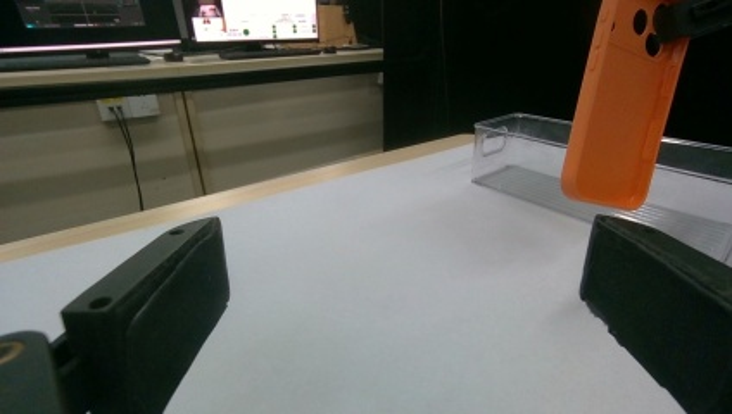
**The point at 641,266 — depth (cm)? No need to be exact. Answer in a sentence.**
In this image, the depth of the point at 641,266 is roughly 7 centimeters.

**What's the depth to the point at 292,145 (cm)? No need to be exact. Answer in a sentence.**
By my estimate, the point at 292,145 is 165 centimeters from the camera.

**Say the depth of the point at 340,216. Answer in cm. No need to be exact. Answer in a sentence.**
Seen from the camera, the point at 340,216 lies at a depth of 39 centimeters.

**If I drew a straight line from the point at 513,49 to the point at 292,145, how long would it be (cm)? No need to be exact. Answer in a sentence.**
distance from the point at 513,49 to the point at 292,145 is roughly 95 centimeters

